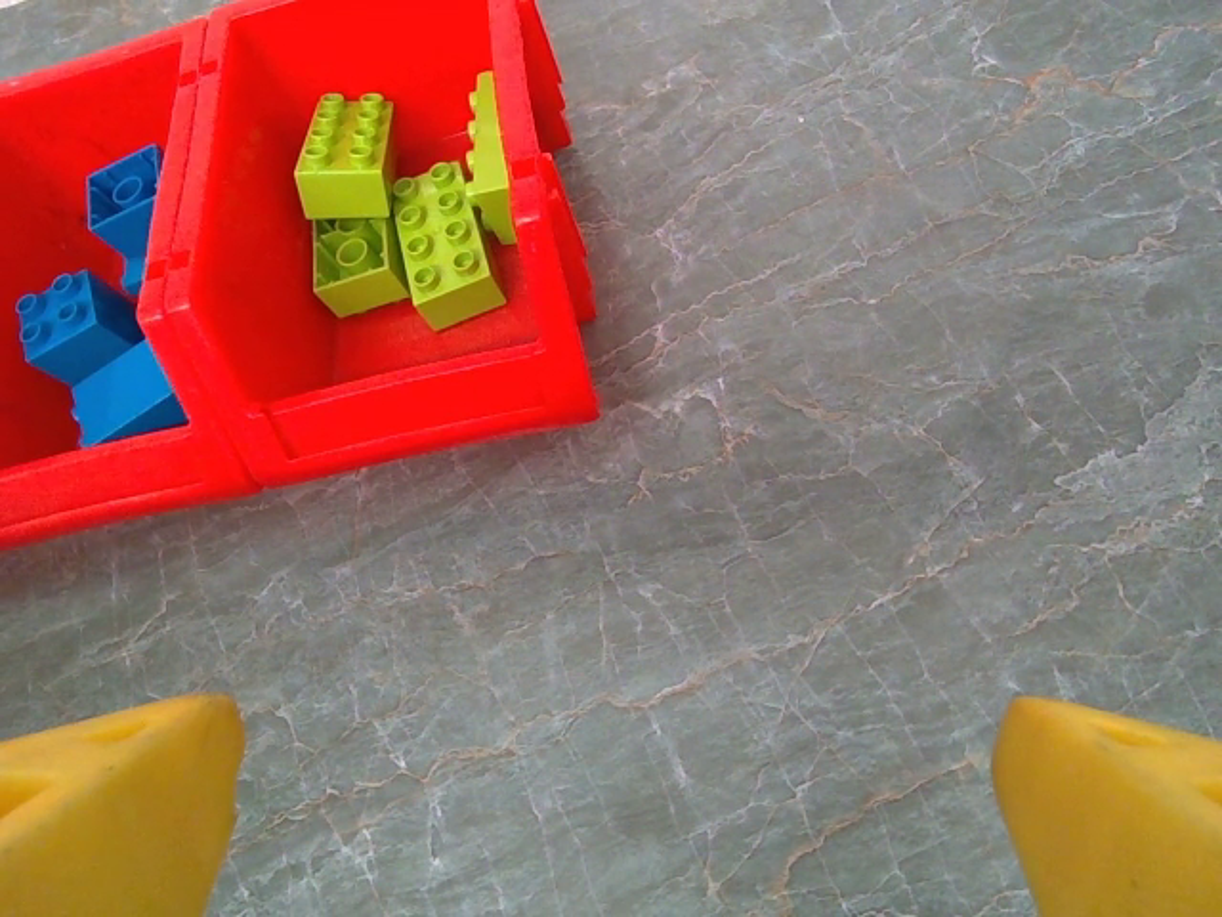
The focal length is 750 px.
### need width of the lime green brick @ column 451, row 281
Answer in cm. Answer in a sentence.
The width of the lime green brick @ column 451, row 281 is 3.1 centimeters.

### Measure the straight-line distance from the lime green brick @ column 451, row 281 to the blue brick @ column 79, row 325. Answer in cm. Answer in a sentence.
A string stretched from the lime green brick @ column 451, row 281 to the blue brick @ column 79, row 325 would measure 14.8 centimeters.

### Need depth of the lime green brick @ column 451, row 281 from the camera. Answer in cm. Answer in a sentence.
The distance from the camera to the lime green brick @ column 451, row 281 is 28.0 centimeters.

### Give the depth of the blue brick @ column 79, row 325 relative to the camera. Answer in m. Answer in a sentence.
Relative to the camera, the blue brick @ column 79, row 325 sits at a depth of 0.287 meters.

